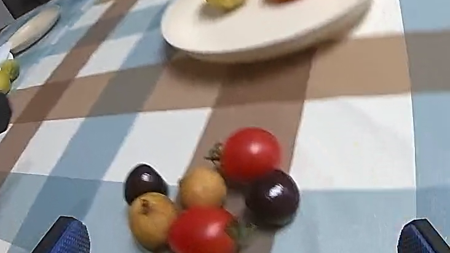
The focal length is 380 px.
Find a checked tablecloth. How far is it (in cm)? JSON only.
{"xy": [440, 137], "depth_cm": 17.8}
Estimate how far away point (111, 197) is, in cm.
23.1
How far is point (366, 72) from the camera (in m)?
0.231
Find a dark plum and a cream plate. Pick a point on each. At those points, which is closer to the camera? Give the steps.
Dark plum: pixel (272, 197), depth: about 16.7 cm
Cream plate: pixel (225, 29), depth: about 32.6 cm
Compare the depths: 16.7 < 32.6
Closer to the camera: dark plum
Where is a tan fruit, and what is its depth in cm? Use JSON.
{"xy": [152, 219], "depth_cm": 17.6}
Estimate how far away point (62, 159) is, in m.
0.284
